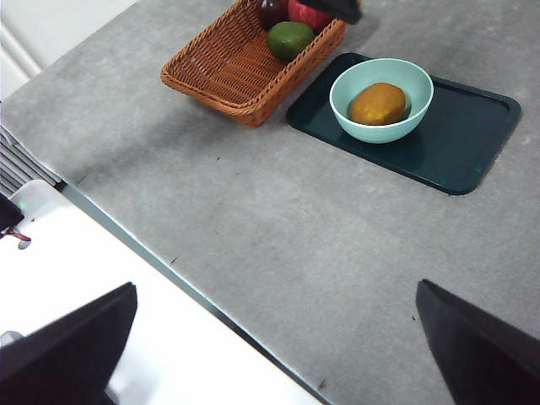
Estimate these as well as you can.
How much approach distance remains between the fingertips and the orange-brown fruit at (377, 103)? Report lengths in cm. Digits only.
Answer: 36.5
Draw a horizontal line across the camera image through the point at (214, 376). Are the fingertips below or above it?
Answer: above
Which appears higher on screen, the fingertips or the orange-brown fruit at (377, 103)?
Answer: the orange-brown fruit at (377, 103)
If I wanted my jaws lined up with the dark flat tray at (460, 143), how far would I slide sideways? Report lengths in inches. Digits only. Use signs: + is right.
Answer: 8.7
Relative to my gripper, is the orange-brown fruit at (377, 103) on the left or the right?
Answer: right
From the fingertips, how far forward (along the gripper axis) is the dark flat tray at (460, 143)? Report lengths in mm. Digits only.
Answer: 348
